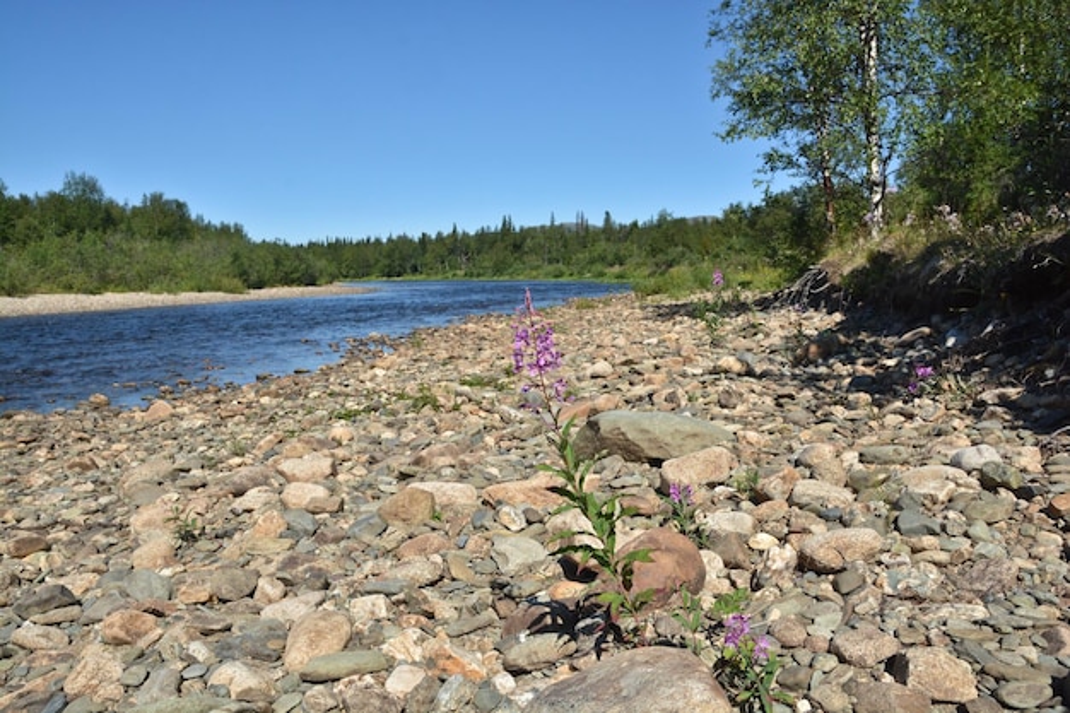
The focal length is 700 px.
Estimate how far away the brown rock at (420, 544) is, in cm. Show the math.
Opposite edges: (395, 552), (450, 539)
Real size ~ 37.8 cm
Apparent size = sqrt((450 - 395)**2 + (552 - 539)**2) = 57 px
Distance from the camera = focal length * real size / apparent size = 700 * 37.8 / 57 = 464.2 cm
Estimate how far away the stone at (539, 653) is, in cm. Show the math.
Opposite edges: (502, 665), (574, 641)
Real size ~ 36.3 cm
Apparent size = sqrt((574 - 502)**2 + (665 - 641)**2) = 76 px
Distance from the camera = focal length * real size / apparent size = 700 * 36.3 / 76 = 334.3 cm
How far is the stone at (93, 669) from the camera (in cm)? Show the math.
Opposite edges: (62, 686), (122, 686)
Real size ~ 28.4 cm
Apparent size = 122 - 62 = 60 px
Distance from the camera = focal length * real size / apparent size = 700 * 28.4 / 60 = 331.3 cm
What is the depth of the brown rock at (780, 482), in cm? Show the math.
Opposite edges: (754, 497), (800, 476)
Real size ~ 34.6 cm
Apparent size = sqrt((800 - 754)**2 + (497 - 476)**2) = 51 px
Distance from the camera = focal length * real size / apparent size = 700 * 34.6 / 51 = 474.9 cm
